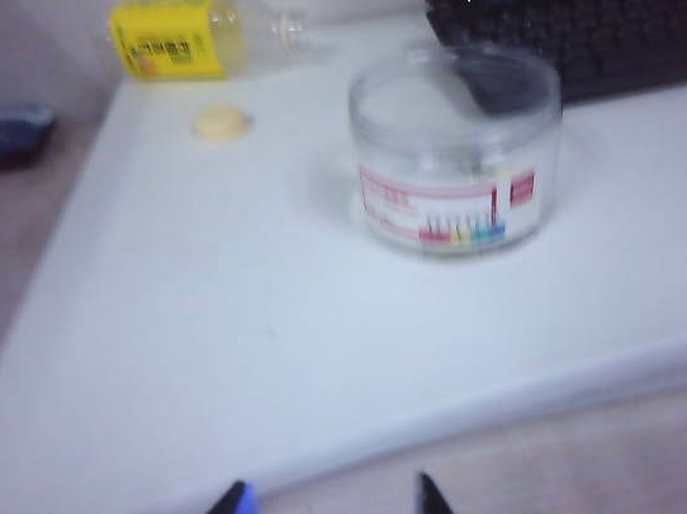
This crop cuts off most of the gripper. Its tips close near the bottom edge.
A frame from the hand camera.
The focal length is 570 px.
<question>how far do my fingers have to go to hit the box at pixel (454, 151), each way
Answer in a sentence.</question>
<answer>It needs 3.4cm to the right, 0.5cm up and 16.7cm forward.</answer>
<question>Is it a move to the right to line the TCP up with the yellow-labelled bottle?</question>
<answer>nope</answer>
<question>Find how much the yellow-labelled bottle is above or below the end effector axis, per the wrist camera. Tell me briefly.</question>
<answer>Looks like 1.7cm up.</answer>
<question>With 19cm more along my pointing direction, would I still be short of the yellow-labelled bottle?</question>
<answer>yep</answer>
